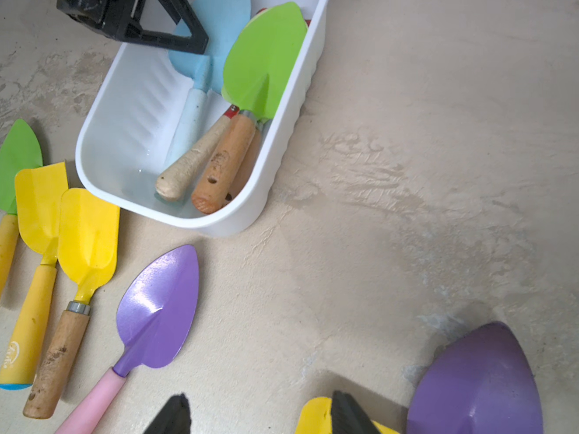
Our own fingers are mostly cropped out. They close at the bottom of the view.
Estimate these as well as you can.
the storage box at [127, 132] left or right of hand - Left
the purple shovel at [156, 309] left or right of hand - Left
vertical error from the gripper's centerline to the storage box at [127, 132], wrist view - 5 cm up
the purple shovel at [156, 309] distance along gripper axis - 15 cm
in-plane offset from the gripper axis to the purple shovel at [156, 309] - 9 cm left, 8 cm down
